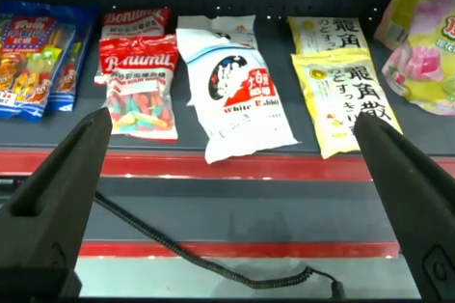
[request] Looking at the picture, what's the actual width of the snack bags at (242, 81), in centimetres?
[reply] I'd estimate 11.7cm.
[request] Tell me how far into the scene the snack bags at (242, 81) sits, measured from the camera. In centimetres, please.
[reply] The depth is 45.2cm.
